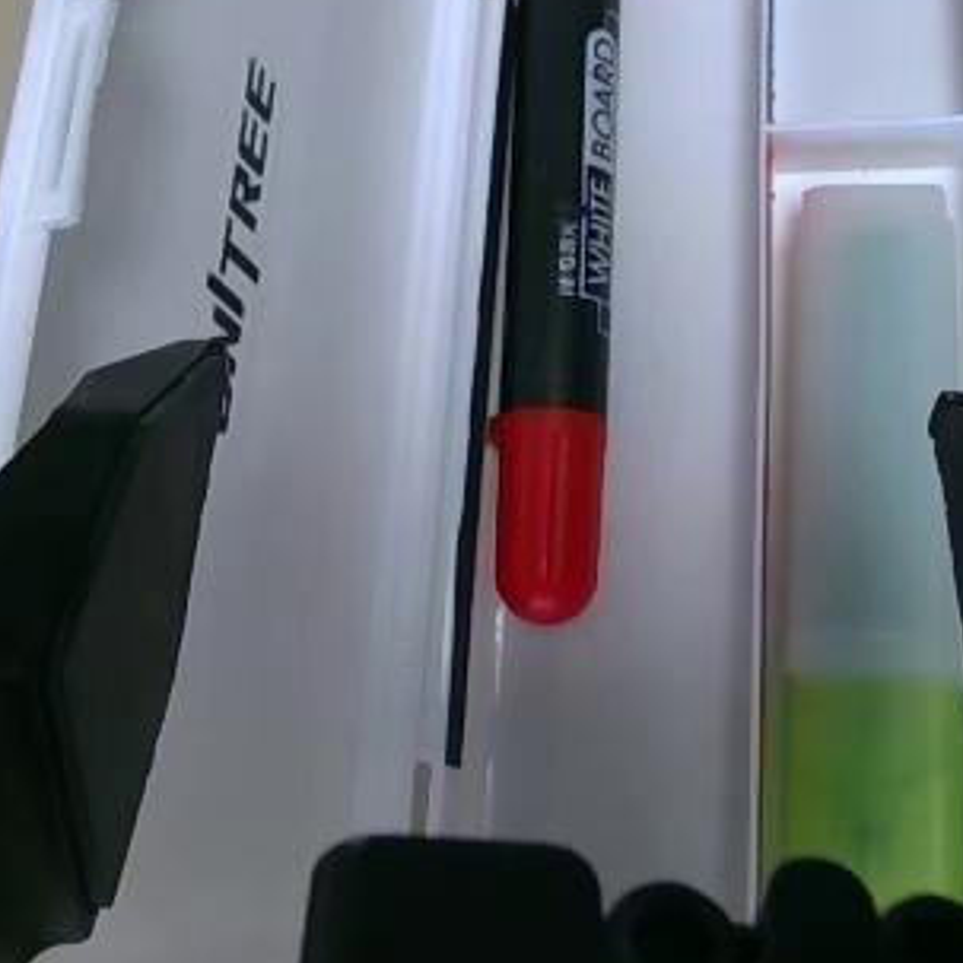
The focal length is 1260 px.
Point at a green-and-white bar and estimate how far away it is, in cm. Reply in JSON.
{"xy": [875, 522], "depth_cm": 18.8}
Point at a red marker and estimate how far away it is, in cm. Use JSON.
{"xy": [560, 316], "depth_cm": 20.4}
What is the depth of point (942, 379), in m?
0.20
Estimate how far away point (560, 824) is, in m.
0.19
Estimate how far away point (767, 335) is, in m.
0.20
